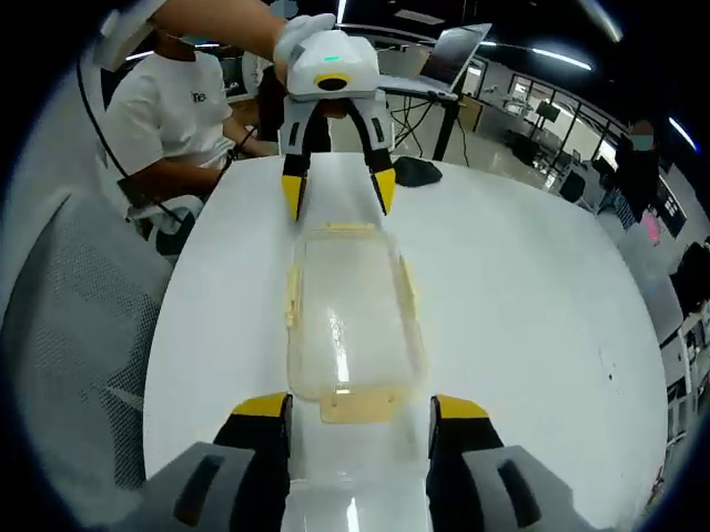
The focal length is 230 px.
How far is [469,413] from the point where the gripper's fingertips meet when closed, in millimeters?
61

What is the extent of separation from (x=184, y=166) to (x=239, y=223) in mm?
439

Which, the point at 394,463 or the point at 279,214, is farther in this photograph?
the point at 279,214

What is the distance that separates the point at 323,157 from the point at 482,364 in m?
0.419

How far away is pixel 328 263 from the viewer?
0.803 ft

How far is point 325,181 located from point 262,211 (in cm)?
11.5

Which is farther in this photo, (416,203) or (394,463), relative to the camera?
(416,203)

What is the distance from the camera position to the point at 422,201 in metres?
0.333

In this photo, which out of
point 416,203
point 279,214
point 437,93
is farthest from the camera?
point 437,93

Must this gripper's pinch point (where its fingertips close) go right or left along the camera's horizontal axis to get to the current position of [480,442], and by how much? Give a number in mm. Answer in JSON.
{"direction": "right", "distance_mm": 31}

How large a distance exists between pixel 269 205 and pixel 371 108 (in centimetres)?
19.1

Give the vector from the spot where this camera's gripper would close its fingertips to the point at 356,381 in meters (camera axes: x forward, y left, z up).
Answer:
(0.049, 0.011, -0.024)

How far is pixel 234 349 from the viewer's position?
0.181 metres

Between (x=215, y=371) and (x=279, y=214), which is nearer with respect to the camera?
(x=215, y=371)

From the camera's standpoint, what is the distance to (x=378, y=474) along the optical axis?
132 mm

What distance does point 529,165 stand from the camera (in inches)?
109.51

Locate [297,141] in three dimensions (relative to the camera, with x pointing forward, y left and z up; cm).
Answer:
(19.3, 5.7, 13.9)

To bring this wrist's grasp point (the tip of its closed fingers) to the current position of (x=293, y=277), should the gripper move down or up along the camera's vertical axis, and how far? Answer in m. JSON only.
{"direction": "up", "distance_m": 0.061}

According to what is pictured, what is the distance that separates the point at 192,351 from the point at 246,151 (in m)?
0.767

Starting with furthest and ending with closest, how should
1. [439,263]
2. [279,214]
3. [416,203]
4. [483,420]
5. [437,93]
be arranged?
[437,93] → [416,203] → [279,214] → [439,263] → [483,420]

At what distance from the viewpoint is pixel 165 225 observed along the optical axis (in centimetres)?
54.5

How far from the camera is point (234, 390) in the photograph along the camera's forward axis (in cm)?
16.0

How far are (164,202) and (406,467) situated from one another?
0.763m

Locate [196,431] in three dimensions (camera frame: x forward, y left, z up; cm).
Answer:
(13.2, 13.3, -12.5)

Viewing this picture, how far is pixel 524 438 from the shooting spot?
0.470ft

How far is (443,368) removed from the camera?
0.615 ft

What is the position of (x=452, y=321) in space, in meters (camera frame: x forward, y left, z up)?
(0.216, -0.095, -0.039)
